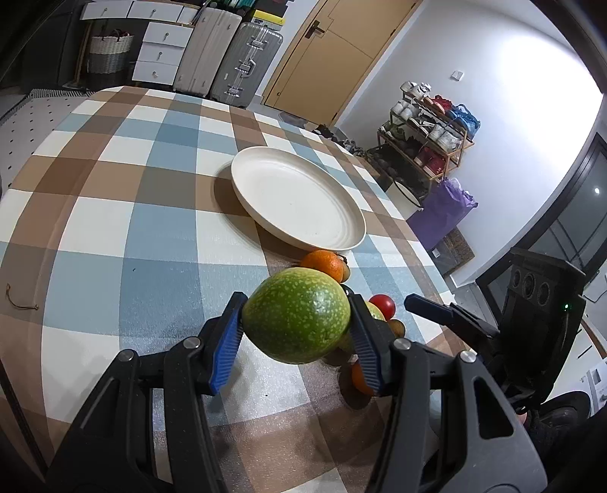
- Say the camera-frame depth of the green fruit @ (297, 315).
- It's about 92 mm away.
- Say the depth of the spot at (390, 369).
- It's about 64 mm away.
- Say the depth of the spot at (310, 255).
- It's about 246 mm away.
